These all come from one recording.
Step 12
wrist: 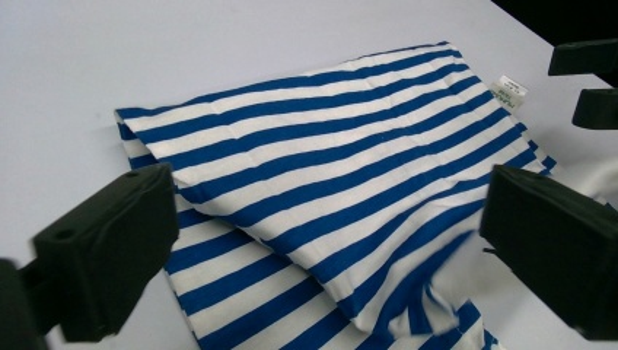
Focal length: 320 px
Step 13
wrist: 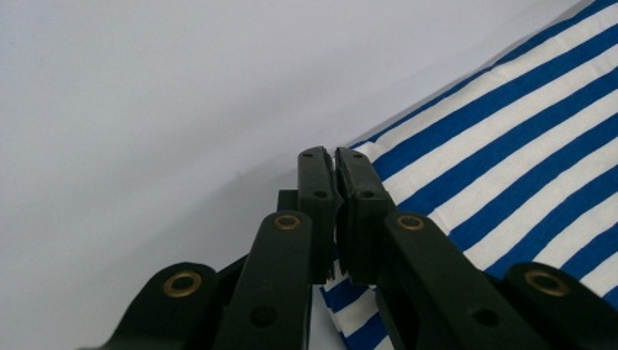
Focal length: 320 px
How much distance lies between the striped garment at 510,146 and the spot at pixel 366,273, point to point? 10.0 centimetres
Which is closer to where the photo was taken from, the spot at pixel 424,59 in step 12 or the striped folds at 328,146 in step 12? the striped folds at 328,146 in step 12
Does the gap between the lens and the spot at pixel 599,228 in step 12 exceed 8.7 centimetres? no
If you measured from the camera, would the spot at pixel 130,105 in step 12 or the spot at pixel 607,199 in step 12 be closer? the spot at pixel 130,105 in step 12
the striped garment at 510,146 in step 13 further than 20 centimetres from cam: no
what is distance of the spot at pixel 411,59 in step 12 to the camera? 26.0 centimetres
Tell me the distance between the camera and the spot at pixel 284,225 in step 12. 14.7 centimetres
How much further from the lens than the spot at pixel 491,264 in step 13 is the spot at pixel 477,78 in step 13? 3.1 centimetres
